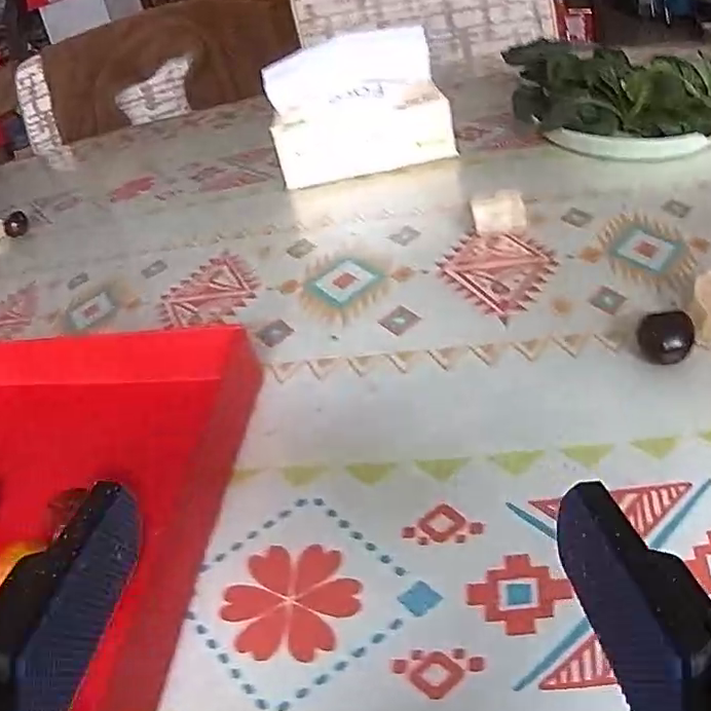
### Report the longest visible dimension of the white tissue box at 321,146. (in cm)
About 13.8 cm

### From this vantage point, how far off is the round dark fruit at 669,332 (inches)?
About 10.4 in

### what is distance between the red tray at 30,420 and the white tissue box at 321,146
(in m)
About 0.291 m

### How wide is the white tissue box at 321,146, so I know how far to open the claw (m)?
About 0.058 m

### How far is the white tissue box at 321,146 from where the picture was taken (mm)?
About 476 mm

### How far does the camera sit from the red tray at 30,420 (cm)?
About 33.5 cm

